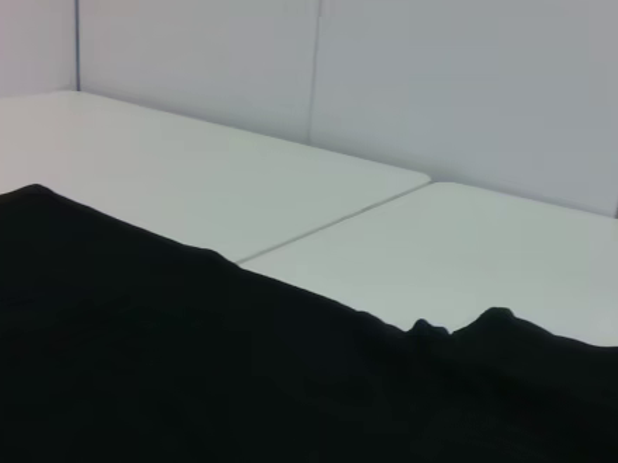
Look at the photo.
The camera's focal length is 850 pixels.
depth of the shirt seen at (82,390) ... 18.0 inches
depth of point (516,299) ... 25.7 inches
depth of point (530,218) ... 34.1 inches
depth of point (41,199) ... 29.4 inches
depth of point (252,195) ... 33.1 inches
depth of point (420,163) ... 39.5 inches
